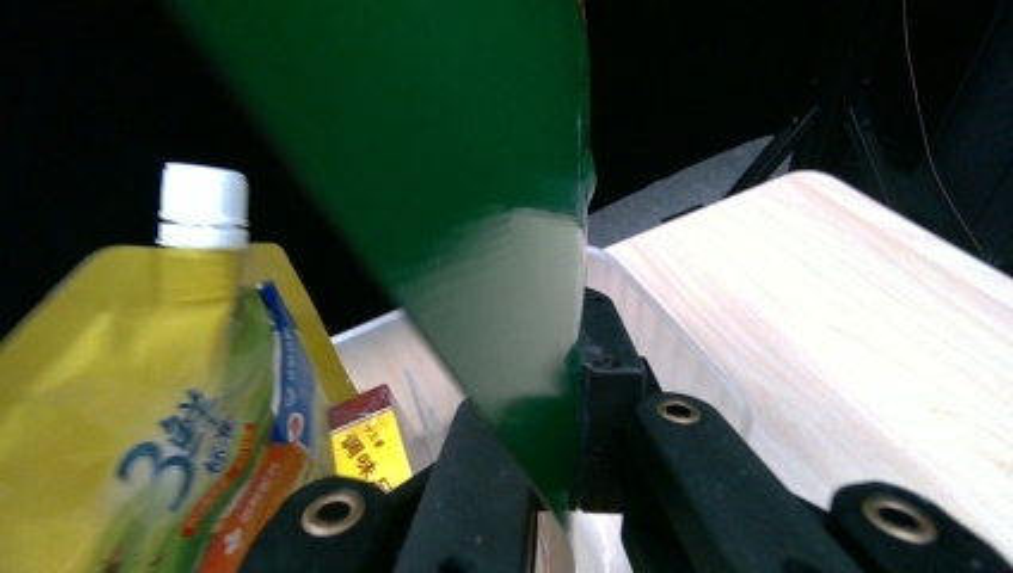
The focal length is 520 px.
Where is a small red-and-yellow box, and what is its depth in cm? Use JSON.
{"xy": [371, 440], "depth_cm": 16.7}
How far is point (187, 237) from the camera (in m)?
0.13
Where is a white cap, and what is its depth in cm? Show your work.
Location: (199, 206)
Opposite edges: (201, 165), (201, 247)
Size in the image = 247 - 165 = 82 px
Actual size ≈ 2.2 cm
Depth = focal length · actual size / size in the image = 520 · 2.2 / 82 = 14.0 cm
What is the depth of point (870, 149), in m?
1.13
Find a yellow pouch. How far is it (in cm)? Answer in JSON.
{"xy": [130, 395], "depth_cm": 11.9}
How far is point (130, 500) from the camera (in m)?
0.12
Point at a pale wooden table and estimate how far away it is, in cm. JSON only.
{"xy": [861, 359], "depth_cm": 30.4}
